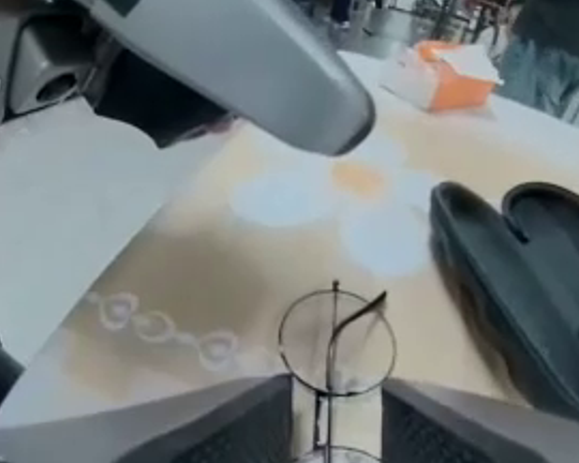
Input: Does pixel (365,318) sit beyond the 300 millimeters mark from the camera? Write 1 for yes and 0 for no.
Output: 0
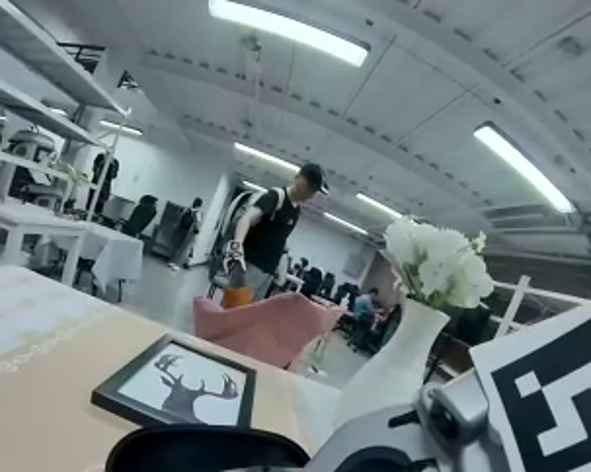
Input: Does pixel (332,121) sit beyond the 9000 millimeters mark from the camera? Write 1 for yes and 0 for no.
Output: 0
